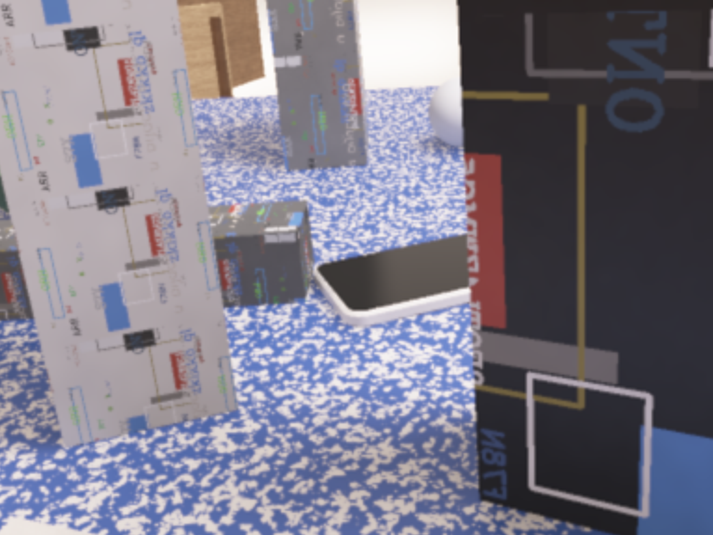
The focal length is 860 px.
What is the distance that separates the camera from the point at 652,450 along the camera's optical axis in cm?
25.3

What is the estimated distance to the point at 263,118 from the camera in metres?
0.864

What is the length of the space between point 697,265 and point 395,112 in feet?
2.074

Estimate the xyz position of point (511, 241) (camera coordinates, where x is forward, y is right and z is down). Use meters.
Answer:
(0.249, 0.045, -0.008)

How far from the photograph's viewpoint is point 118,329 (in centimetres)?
33.1

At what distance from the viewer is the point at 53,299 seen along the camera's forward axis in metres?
0.321

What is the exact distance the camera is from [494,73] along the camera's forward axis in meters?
0.232

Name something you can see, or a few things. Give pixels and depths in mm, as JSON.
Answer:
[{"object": "box", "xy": [317, 53], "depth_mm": 642}]

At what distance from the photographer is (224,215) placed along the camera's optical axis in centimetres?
46.5

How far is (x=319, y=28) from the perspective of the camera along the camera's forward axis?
635mm

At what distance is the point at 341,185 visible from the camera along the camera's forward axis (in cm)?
63.2

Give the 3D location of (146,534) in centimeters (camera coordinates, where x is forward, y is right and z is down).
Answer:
(29.2, -7.0, 8.8)
